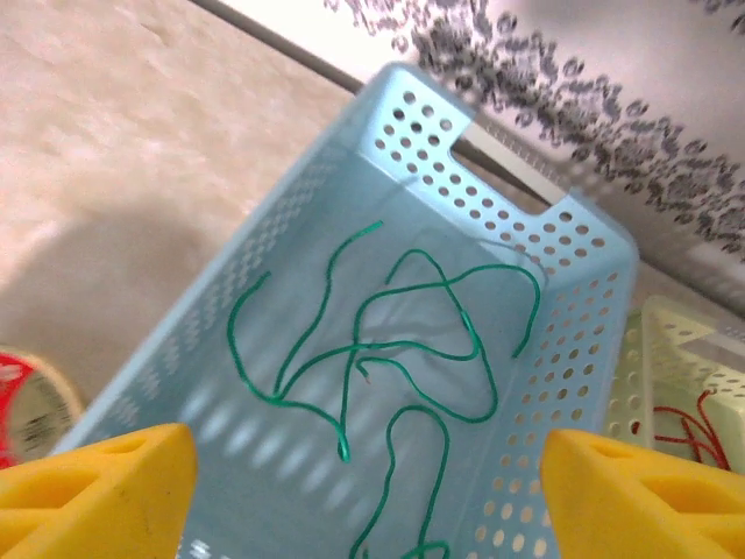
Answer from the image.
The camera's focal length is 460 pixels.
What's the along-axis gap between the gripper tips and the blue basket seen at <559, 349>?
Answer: 7.3 inches
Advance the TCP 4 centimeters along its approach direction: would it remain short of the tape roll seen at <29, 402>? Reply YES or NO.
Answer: YES
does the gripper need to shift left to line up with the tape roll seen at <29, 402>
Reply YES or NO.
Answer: YES
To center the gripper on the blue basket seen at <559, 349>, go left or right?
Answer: right
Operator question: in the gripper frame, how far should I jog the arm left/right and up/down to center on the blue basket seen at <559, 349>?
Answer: right: 5.0 inches, down: 4.0 inches
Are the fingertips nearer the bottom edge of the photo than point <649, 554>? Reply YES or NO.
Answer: NO
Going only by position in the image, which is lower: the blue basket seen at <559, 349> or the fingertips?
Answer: the fingertips
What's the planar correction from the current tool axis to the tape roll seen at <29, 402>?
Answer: left: 5.7 inches, down: 2.3 inches
